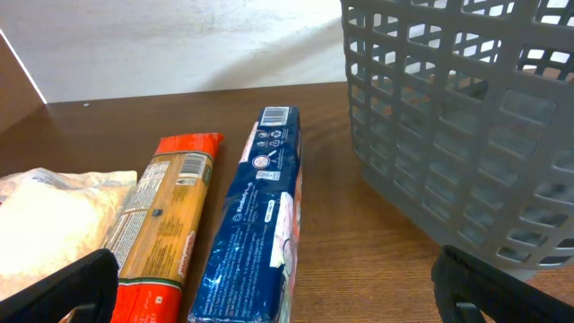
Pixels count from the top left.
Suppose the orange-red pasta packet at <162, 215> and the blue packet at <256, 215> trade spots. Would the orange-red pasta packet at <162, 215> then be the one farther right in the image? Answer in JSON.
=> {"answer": "yes"}
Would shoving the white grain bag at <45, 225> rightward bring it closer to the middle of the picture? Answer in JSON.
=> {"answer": "yes"}
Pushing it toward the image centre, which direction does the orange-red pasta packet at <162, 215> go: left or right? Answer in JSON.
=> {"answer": "right"}
